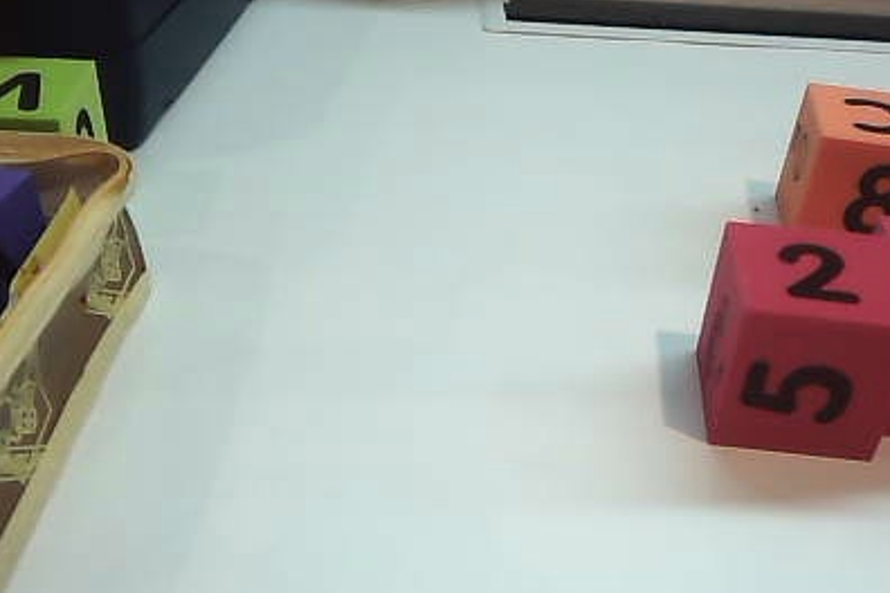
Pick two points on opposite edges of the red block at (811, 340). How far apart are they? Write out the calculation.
Actual size ≈ 7.0 cm
Endpoints: (799, 452), (823, 229)
Apparent size = sqrt((823 - 799)^2 + (452 - 229)^2) = 224 px
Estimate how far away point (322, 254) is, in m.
0.382
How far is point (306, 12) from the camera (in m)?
0.579
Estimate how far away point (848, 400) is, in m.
0.300
